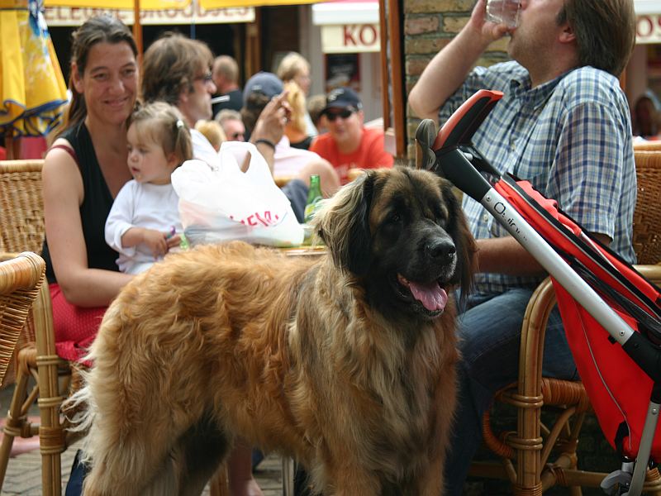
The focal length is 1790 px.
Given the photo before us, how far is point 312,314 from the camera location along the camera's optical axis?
5.64 m

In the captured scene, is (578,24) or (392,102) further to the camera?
(392,102)

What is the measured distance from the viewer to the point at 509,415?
834cm

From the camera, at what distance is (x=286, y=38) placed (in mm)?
31859

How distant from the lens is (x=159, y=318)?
6234mm

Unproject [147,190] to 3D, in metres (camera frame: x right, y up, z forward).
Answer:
(-0.84, 0.26, 8.21)

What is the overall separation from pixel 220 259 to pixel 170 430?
2.07ft

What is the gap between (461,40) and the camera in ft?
24.5

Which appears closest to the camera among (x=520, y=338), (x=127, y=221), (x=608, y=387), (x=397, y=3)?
(x=608, y=387)

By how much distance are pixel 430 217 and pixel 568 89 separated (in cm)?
138

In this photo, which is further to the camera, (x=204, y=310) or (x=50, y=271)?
(x=50, y=271)

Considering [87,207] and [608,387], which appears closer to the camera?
[608,387]

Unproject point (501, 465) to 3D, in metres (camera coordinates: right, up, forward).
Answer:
(0.70, -0.89, 7.35)

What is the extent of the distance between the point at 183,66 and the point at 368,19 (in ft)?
29.5

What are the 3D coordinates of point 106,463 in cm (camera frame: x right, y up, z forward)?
(-81, -78, 644)

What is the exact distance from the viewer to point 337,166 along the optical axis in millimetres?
15469

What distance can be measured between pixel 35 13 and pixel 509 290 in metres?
6.79

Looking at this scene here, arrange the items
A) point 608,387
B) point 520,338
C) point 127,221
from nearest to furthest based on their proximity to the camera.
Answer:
1. point 608,387
2. point 520,338
3. point 127,221

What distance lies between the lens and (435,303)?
523 cm

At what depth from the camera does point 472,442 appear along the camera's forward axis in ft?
21.4

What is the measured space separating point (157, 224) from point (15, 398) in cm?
100

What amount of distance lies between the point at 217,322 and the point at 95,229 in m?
2.24

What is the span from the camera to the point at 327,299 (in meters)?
5.57
